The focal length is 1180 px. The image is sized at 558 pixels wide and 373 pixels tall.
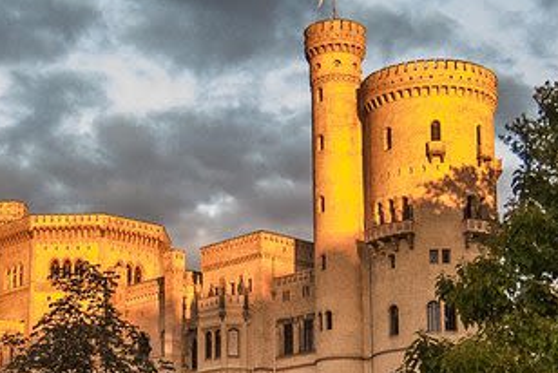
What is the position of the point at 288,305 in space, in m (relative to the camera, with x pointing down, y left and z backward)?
(6.20, -0.52, -61.29)

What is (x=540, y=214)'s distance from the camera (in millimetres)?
17511

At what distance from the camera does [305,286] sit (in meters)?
60.8

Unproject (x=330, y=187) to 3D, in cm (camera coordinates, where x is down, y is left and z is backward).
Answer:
(7, -249, -5765)

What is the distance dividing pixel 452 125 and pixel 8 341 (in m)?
25.8

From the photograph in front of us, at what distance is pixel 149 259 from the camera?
77663mm

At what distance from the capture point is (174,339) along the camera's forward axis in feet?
222

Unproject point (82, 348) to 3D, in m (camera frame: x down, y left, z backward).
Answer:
(4.51, 5.48, -32.36)

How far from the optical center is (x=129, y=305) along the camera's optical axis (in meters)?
71.7

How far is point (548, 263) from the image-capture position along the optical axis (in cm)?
1781

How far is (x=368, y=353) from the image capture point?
183ft

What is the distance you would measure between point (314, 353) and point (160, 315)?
44.5 feet

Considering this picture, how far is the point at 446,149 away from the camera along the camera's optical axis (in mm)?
54981

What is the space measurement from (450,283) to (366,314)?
123ft

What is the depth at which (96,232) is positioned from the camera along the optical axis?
76.0 metres
